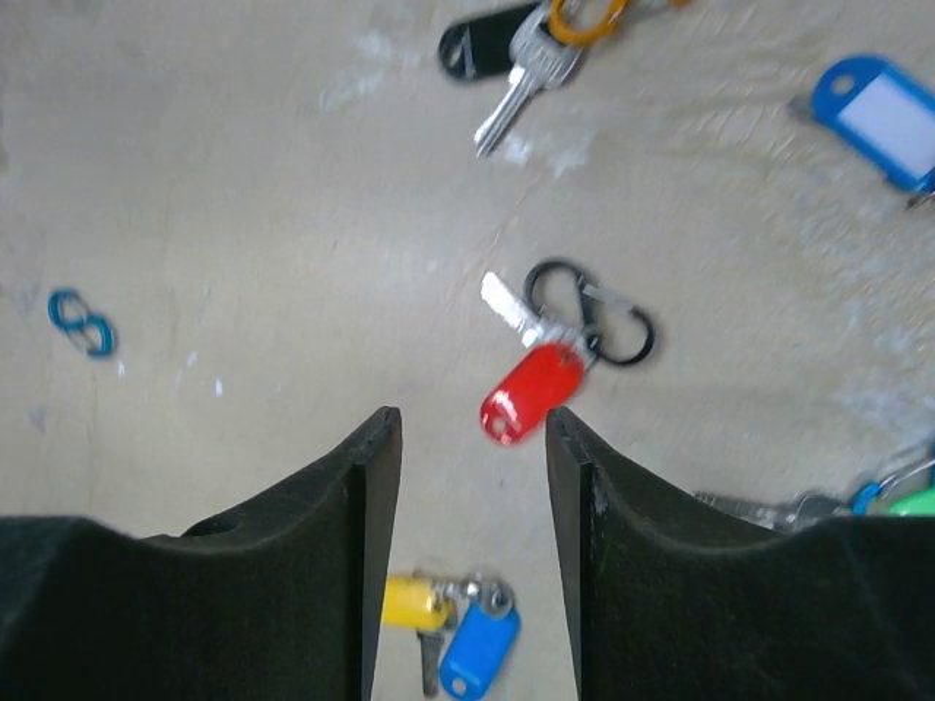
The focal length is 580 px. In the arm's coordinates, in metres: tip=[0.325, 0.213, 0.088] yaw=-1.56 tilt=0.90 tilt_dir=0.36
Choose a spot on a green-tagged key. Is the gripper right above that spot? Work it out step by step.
Green-tagged key: pixel (913, 504)
Where the gripper would land: (549, 388)
Offset right in the image ≈ 0.113 m
Offset up in the image ≈ -0.030 m
Image right, in the arm's axes = (cos(yaw), sin(yaw)) = (cos(-1.56), sin(-1.56)) = (0.011, -1.000)
Image up, in the arm's axes = (-sin(yaw), cos(yaw)) = (1.000, 0.011)
Move = offset right * image right + offset up * image up = 0.113 * (0.011, -1.000) + (-0.030) * (1.000, 0.011) = (-0.029, -0.113) m
Goal = tip + move = (0.325, 0.213) + (-0.029, -0.113) = (0.296, 0.100) m
Distance to move = sqrt((-0.029)^2 + (-0.113)^2) = 0.117 m
Lined up (within 0.02 m)? 0.117 >= 0.02, so no
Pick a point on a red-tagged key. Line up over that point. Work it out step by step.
Red-tagged key: pixel (547, 378)
Where the gripper would land: (549, 388)
Offset right in the image ≈ -0.001 m
Offset up in the image ≈ 0.004 m
Image right, in the arm's axes = (cos(yaw), sin(yaw)) = (cos(-1.56), sin(-1.56)) = (0.011, -1.000)
Image up, in the arm's axes = (-sin(yaw), cos(yaw)) = (1.000, 0.011)
Move = offset right * image right + offset up * image up = -0.001 * (0.011, -1.000) + 0.004 * (1.000, 0.011) = (0.004, 0.001) m
Goal = tip + move = (0.325, 0.213) + (0.004, 0.001) = (0.329, 0.214) m
Distance to move = sqrt(0.004^2 + 0.001^2) = 0.004 m
Lined up before the move (within 0.02 m)? 0.004 < 0.02, so yes
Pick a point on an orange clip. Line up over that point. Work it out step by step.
Orange clip: pixel (573, 37)
Where the gripper would land: (549, 388)
Offset right in the image ≈ 0.011 m
Offset up in the image ≈ 0.121 m
Image right, in the arm's axes = (cos(yaw), sin(yaw)) = (cos(-1.56), sin(-1.56)) = (0.011, -1.000)
Image up, in the arm's axes = (-sin(yaw), cos(yaw)) = (1.000, 0.011)
Move = offset right * image right + offset up * image up = 0.011 * (0.011, -1.000) + 0.121 * (1.000, 0.011) = (0.121, -0.010) m
Goal = tip + move = (0.325, 0.213) + (0.121, -0.010) = (0.446, 0.203) m
Distance to move = sqrt(0.121^2 + (-0.010)^2) = 0.121 m
Lined up before the move (within 0.02 m)? 0.121 >= 0.02, so no
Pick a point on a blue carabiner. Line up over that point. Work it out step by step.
Blue carabiner: pixel (73, 324)
Where the gripper would land: (549, 388)
Offset right in the image ≈ -0.274 m
Offset up in the image ≈ 0.025 m
Image right, in the arm's axes = (cos(yaw), sin(yaw)) = (cos(-1.56), sin(-1.56)) = (0.011, -1.000)
Image up, in the arm's axes = (-sin(yaw), cos(yaw)) = (1.000, 0.011)
Move = offset right * image right + offset up * image up = -0.274 * (0.011, -1.000) + 0.025 * (1.000, 0.011) = (0.022, 0.274) m
Goal = tip + move = (0.325, 0.213) + (0.022, 0.274) = (0.347, 0.487) m
Distance to move = sqrt(0.022^2 + 0.274^2) = 0.275 m
Lined up before the move (within 0.02 m)? 0.275 >= 0.02, so no
